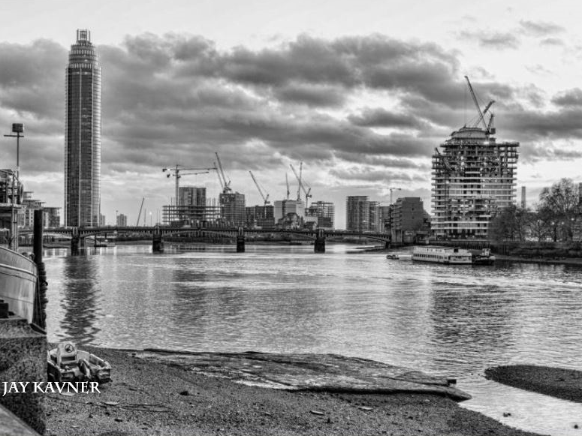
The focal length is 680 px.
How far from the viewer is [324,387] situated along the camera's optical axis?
23560 millimetres

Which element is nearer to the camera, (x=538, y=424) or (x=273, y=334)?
(x=538, y=424)

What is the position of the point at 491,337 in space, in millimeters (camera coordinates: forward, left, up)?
(40476, -11909, -7095)

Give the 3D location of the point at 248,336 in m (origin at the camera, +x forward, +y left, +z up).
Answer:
(39.39, 2.43, -6.85)

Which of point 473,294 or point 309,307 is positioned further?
point 473,294

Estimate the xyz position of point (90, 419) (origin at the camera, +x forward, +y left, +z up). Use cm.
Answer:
(1384, 406, -409)

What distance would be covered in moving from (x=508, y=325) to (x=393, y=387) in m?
24.0

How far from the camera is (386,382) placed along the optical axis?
82.2ft

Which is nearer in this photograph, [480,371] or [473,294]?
[480,371]

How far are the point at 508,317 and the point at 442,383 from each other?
26426mm

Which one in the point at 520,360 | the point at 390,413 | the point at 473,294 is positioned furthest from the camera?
the point at 473,294

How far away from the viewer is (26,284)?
28.9 m

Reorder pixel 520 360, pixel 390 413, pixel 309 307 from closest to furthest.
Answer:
pixel 390 413
pixel 520 360
pixel 309 307

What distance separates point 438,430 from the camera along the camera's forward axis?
1942 centimetres

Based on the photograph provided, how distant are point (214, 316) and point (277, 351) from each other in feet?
52.1

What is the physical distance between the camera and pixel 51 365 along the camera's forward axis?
1658 centimetres

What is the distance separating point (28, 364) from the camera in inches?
391

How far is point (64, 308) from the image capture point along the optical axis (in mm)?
53655

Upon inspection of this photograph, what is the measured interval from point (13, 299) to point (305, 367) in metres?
11.6

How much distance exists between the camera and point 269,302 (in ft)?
195

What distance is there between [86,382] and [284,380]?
355 inches

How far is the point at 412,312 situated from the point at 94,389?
128ft

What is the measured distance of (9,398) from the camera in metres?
9.92
